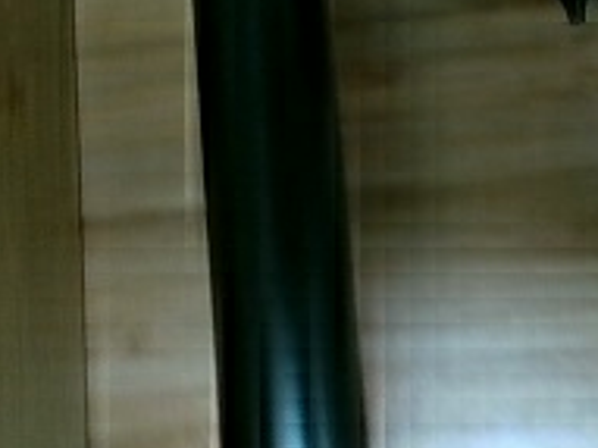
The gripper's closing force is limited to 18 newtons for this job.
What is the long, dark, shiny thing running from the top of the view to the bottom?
A smooth black bar or tube
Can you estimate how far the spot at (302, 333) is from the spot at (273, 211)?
Looks like 1.9 cm.
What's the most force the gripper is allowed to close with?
The gripper may close with at most 18 newtons.
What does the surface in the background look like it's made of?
Light wood with visible grain
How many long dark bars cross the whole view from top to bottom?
There is one long dark bar.
